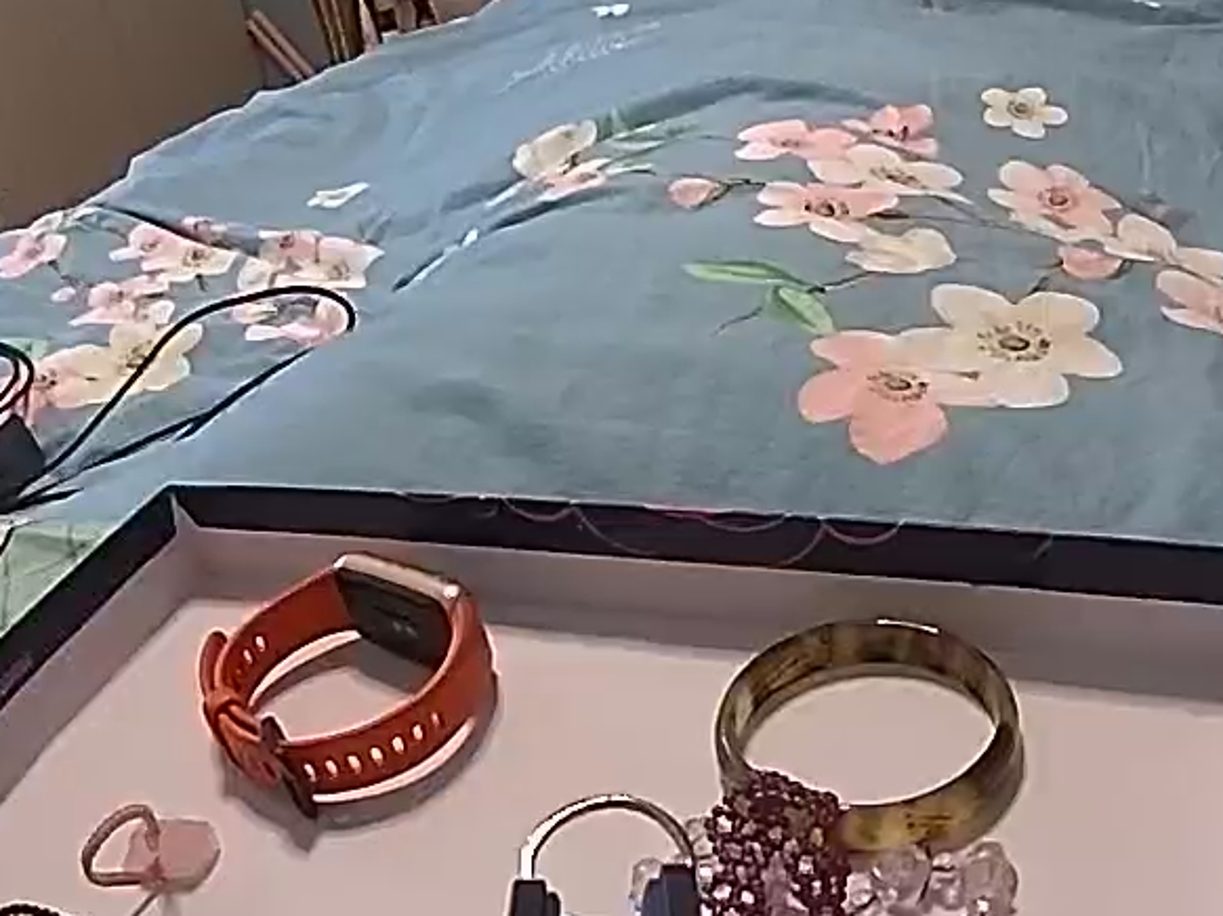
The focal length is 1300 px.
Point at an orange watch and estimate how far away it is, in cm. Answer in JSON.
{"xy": [377, 601], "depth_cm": 30.3}
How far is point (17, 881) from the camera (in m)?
0.273
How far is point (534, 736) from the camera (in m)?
0.281
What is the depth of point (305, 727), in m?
0.299
